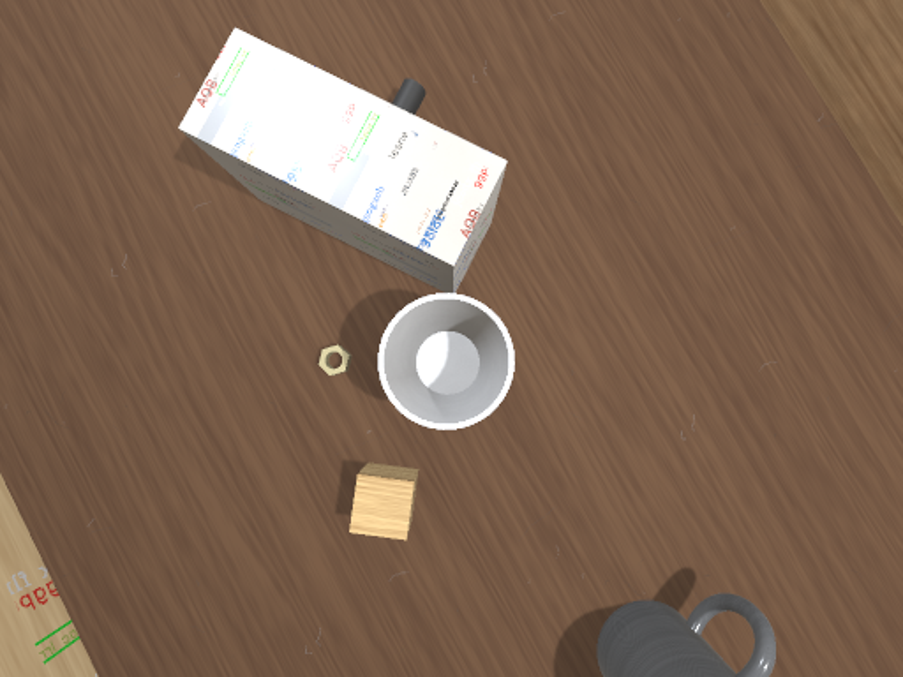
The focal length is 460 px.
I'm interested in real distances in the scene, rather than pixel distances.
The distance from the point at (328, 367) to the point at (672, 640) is 0.274 m.
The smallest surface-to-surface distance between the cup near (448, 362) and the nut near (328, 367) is 0.042 m.
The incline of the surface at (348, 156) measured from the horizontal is 0°.
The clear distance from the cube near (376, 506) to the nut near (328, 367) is 0.067 m.
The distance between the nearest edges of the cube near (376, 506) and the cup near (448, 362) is 0.048 m.
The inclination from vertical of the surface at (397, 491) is 90°.
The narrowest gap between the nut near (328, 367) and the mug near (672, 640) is 0.252 m.
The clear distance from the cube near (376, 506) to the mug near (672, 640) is 0.152 m.
